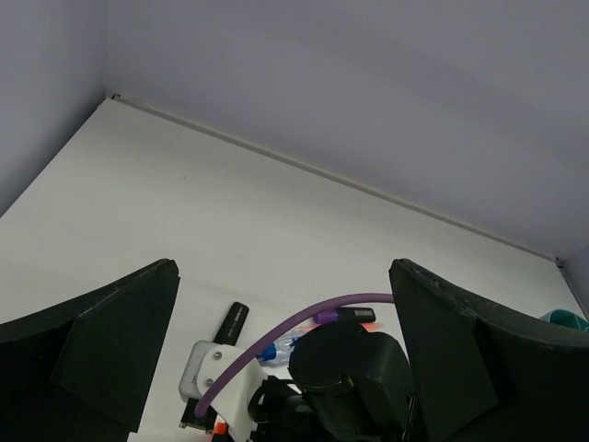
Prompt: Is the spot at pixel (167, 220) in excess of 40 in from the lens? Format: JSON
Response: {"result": false}

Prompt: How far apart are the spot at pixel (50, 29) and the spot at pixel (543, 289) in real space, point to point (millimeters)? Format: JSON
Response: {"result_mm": 1026}

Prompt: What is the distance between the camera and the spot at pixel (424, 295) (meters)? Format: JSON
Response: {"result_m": 0.113}

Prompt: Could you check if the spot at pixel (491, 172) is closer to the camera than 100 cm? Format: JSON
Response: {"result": true}

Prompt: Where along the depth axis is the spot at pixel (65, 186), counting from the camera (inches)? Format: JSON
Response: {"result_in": 19.7}

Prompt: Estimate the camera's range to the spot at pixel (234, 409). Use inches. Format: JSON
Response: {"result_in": 10.1}

